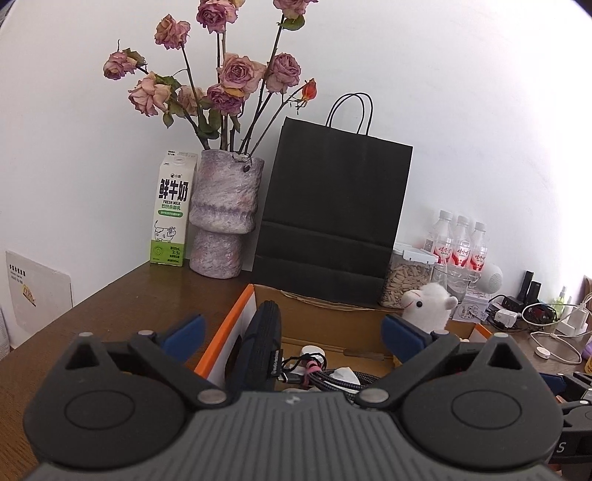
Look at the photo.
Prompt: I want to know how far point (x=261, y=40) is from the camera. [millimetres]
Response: 524 millimetres.

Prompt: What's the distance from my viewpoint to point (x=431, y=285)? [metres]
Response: 0.294 metres.

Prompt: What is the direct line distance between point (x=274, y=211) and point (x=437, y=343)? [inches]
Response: 17.0 inches.

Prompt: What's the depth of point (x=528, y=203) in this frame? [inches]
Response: 23.9 inches.

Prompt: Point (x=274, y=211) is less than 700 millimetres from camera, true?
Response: Yes.

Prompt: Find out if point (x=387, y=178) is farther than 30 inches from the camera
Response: No.

